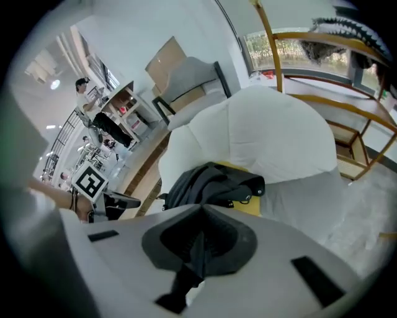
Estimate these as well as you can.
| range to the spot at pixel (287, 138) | 27 centimetres |
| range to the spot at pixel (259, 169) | 40 centimetres |
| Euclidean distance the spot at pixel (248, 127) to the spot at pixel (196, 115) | 27 centimetres |
